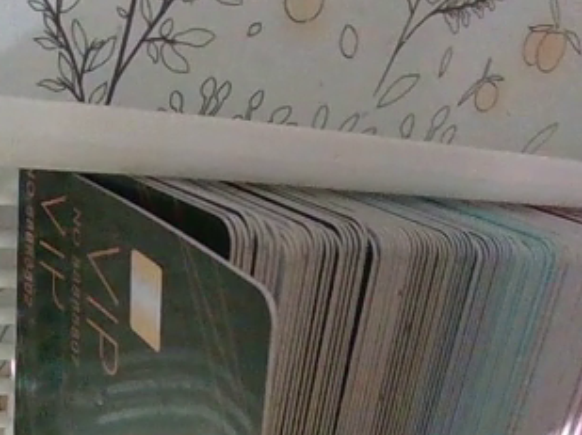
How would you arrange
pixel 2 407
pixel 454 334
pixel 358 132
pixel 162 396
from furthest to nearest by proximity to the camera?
pixel 358 132
pixel 2 407
pixel 454 334
pixel 162 396

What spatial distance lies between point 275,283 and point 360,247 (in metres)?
0.013

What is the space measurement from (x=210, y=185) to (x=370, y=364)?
0.106 feet

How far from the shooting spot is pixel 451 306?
0.105m

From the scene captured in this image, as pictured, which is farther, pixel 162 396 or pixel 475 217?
pixel 475 217

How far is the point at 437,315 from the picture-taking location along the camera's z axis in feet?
0.343

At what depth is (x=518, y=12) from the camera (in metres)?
0.172

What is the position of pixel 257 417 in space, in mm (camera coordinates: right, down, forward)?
(-3, 20, 74)

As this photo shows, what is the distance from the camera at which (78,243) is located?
10.0cm

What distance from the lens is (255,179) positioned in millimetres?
100

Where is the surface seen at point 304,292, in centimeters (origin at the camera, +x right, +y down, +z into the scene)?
(0.1, 0.9, 9.0)

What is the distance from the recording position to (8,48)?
0.383 ft

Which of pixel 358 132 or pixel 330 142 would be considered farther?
pixel 358 132

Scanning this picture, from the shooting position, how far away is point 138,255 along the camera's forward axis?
0.088 metres

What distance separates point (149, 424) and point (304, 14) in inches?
3.40

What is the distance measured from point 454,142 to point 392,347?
84 millimetres

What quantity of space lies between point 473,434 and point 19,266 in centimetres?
7.8

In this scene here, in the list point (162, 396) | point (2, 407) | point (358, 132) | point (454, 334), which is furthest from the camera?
point (358, 132)

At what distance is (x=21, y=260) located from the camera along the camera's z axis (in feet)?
0.380

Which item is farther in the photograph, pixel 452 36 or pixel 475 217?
pixel 452 36

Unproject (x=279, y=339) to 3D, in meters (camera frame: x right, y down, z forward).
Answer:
(-0.001, 0.015, 0.090)

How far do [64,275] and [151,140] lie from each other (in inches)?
1.08

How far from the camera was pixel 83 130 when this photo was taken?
85 millimetres
